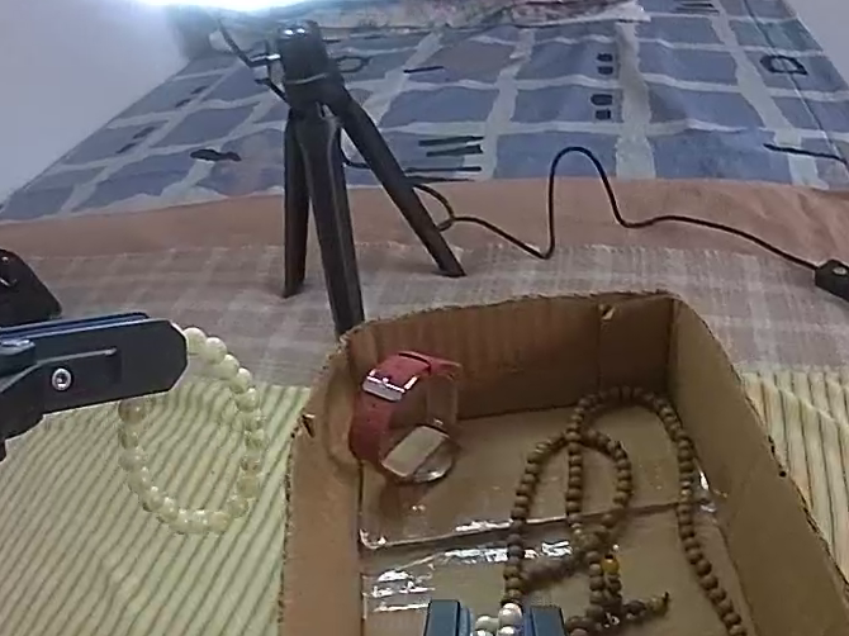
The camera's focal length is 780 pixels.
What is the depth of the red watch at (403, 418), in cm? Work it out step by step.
Real size ≈ 5.7 cm
Edges: (400, 480), (407, 351)
Size in pixels = √((407 − 400)² + (480 − 351)²) = 129 px
Distance from the camera = focal length × real size / size in pixels = 780 × 5.7 / 129 = 34.5 cm
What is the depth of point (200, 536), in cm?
36.0
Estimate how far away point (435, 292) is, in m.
0.50
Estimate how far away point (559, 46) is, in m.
0.97
